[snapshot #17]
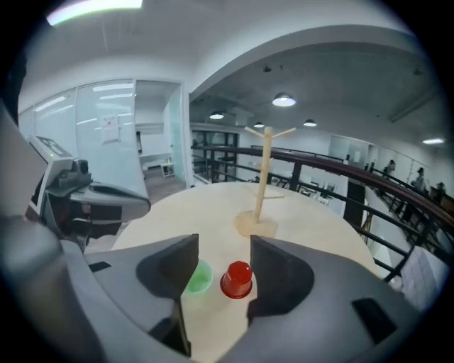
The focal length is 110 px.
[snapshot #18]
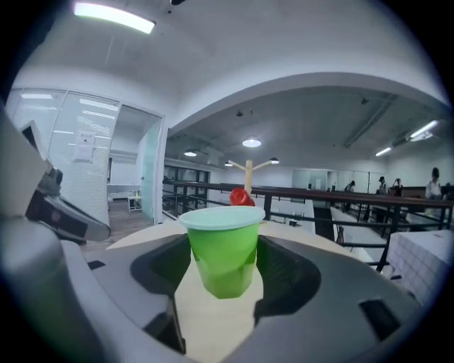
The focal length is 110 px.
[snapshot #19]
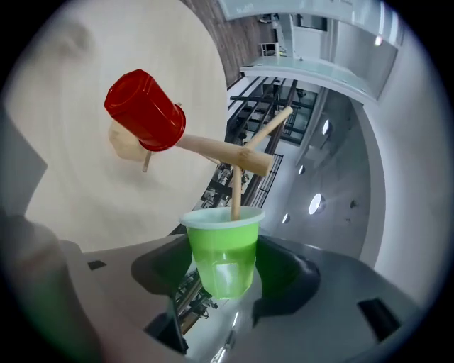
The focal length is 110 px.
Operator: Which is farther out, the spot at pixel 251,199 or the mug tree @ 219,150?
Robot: the spot at pixel 251,199
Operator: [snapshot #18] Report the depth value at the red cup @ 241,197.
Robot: 252 millimeters
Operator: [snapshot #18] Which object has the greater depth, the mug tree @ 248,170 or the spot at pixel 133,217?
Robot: the spot at pixel 133,217
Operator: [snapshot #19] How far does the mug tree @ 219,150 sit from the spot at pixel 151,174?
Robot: 328 millimeters
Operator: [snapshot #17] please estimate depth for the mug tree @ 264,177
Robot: 307 millimeters
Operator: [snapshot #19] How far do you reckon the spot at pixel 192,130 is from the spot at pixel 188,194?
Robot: 314 millimeters
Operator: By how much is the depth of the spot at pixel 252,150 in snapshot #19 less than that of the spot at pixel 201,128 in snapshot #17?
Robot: 4601 millimeters
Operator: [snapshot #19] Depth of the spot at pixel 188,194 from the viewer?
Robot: 532 millimeters
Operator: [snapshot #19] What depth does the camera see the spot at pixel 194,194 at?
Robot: 572 millimeters
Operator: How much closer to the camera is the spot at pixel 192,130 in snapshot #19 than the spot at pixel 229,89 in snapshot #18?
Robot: 772 millimeters
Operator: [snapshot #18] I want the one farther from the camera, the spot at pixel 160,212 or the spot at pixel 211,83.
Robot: the spot at pixel 160,212
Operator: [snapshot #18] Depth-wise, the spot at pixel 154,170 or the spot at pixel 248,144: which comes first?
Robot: the spot at pixel 154,170
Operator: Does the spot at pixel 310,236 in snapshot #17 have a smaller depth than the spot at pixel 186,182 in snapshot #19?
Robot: yes
